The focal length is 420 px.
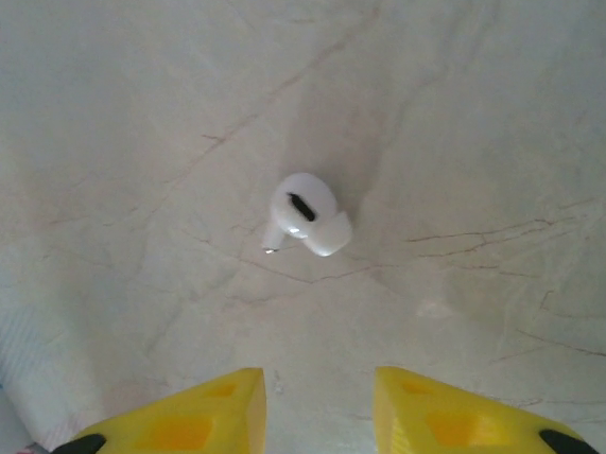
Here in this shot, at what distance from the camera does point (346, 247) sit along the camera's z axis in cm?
11.3

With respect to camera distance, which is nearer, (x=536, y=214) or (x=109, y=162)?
(x=536, y=214)

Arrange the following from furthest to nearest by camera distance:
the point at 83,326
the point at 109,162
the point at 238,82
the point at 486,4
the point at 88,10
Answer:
the point at 83,326 > the point at 109,162 > the point at 88,10 > the point at 238,82 > the point at 486,4

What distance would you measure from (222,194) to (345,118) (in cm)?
5.4

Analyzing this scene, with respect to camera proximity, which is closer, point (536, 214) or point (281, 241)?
point (536, 214)

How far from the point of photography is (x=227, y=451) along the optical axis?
6.0 cm

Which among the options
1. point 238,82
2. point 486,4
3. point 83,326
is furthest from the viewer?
point 83,326

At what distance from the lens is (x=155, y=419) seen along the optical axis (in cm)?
6.9

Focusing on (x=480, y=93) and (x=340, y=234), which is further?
(x=340, y=234)

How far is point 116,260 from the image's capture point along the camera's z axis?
19.9cm

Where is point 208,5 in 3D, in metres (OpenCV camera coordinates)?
(-0.025, -0.059, 0.111)

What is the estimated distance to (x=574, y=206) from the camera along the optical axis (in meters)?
0.077

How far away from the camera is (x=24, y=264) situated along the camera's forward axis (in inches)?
11.18

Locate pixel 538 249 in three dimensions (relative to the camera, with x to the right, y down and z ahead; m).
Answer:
(0.048, 0.005, 0.083)

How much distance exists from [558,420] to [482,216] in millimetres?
52

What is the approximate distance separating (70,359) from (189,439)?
28.0 cm

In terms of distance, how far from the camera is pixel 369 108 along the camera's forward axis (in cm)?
9.4

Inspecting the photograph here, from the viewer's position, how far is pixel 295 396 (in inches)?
5.97

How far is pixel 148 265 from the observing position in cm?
18.2

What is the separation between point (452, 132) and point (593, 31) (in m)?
0.028

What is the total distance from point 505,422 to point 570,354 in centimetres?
3.4

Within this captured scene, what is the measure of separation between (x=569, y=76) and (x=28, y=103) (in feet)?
0.706

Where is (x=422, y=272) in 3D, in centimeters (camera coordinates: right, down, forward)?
(2.9, 1.1, 10.1)
